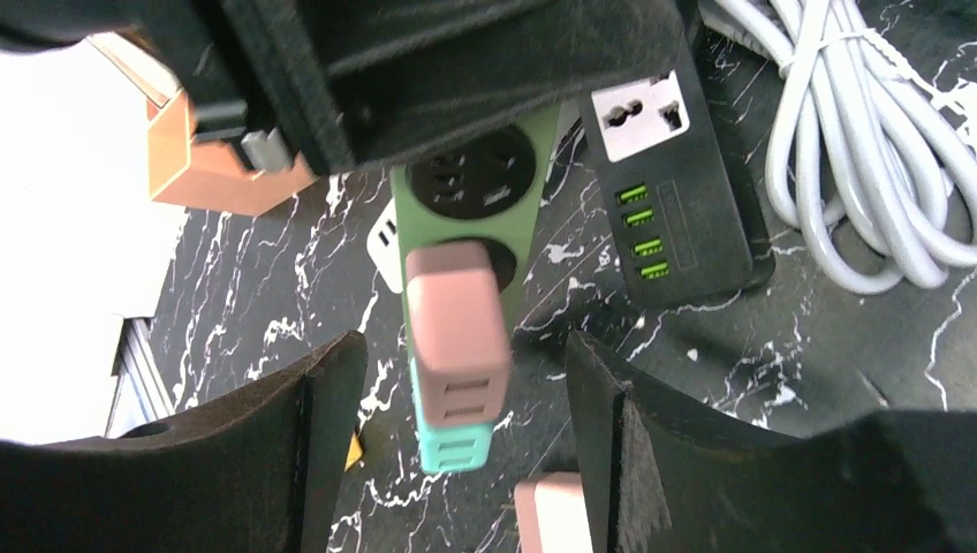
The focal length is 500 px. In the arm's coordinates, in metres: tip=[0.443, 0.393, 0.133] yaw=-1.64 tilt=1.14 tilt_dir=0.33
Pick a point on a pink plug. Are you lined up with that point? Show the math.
Pink plug: at (457, 328)
Spot straight below the gripper: (462, 340)
Error right in the image ≈ 0.006 m
Error up in the image ≈ 0.003 m
Image right, in the arm's axes = (cos(yaw), sin(yaw)) = (cos(-1.64), sin(-1.64)) = (-0.069, -0.998)
Image up, in the arm's axes = (-sin(yaw), cos(yaw)) = (0.998, -0.069)
Move = error right × image right + error up × image up = 0.006 × (-0.069, -0.998) + 0.003 × (0.998, -0.069) = (0.003, -0.006) m
New position = tip + move = (0.443, 0.393) + (0.003, -0.006) = (0.446, 0.387) m
Distance to move = √(0.003² + (-0.006)²) = 0.007 m
Lined up (within 0.02 m)? 0.007 < 0.02, so yes
